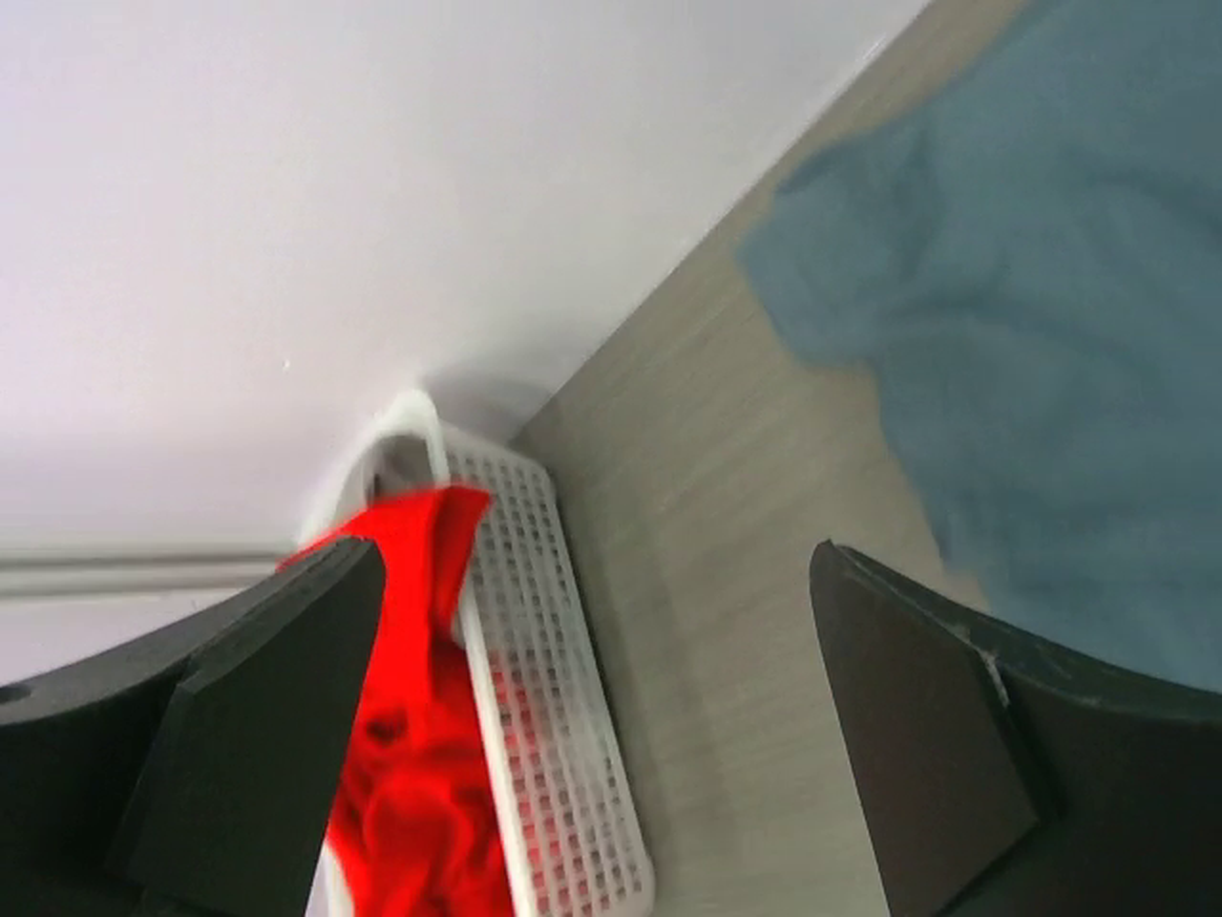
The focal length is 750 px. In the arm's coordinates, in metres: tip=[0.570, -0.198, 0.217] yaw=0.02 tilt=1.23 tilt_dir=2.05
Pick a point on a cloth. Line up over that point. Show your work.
Cloth: pixel (1012, 247)
Spot straight below the gripper: (1010, 556)
Gap right in the image ≈ 0.010 m
Gap up in the image ≈ 0.113 m
Image right, in the arm's axes = (cos(yaw), sin(yaw)) = (cos(0.02), sin(0.02)) = (1.000, 0.020)
Image up, in the arm's axes = (-sin(yaw), cos(yaw)) = (-0.020, 1.000)
Move = gap right × image right + gap up × image up = 0.010 × (1.000, 0.020) + 0.113 × (-0.020, 1.000) = (0.008, 0.113) m
Goal = tip + move = (0.570, -0.198) + (0.008, 0.113) = (0.578, -0.085) m
Length of the move = √(0.008² + 0.113²) = 0.113 m
Lined up before moving (within 0.02 m)? 0.113 ≥ 0.02, so no
